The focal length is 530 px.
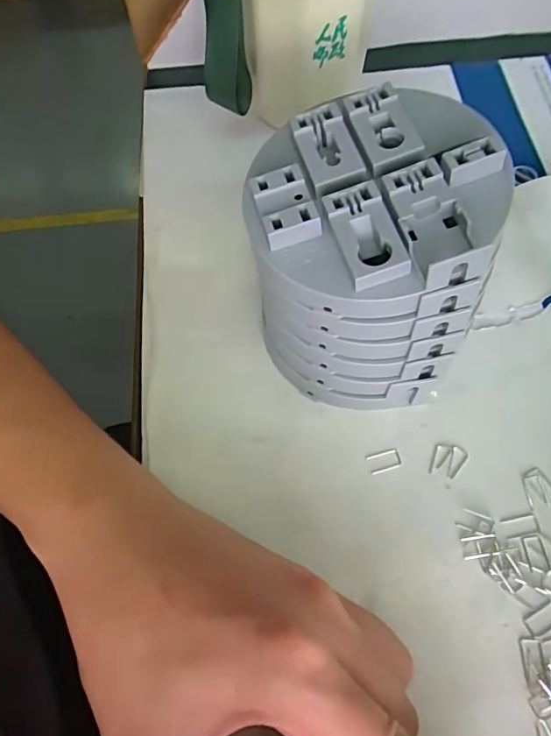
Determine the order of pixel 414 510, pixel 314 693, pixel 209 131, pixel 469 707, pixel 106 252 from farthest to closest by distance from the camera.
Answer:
pixel 106 252
pixel 209 131
pixel 414 510
pixel 469 707
pixel 314 693

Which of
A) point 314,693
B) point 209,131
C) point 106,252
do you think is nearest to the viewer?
point 314,693

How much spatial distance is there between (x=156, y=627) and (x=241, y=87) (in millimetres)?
289

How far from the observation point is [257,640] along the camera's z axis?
5.95 inches

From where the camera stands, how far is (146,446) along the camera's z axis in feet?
0.834

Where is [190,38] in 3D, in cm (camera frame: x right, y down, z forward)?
(-6.0, -23.4, 37.5)

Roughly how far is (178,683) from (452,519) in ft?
0.453

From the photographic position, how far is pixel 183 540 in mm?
182

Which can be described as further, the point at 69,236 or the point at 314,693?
the point at 69,236

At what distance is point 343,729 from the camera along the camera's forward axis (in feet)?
0.485

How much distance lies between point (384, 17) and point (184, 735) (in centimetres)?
42.7

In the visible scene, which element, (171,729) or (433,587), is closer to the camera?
(171,729)

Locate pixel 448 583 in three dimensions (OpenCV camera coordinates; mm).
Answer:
(74, 92, 225)

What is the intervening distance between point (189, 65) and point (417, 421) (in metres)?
0.316

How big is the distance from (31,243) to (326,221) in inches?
51.29

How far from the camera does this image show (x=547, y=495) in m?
0.240

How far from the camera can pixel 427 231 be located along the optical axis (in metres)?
0.198

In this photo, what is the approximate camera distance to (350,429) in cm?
25.7

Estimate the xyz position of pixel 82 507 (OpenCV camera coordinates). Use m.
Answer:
(-0.068, 0.049, 0.185)

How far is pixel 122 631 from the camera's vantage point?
16.0cm

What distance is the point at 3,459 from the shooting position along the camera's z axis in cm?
20.1

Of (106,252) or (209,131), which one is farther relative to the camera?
(106,252)

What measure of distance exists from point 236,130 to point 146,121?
6.5 centimetres
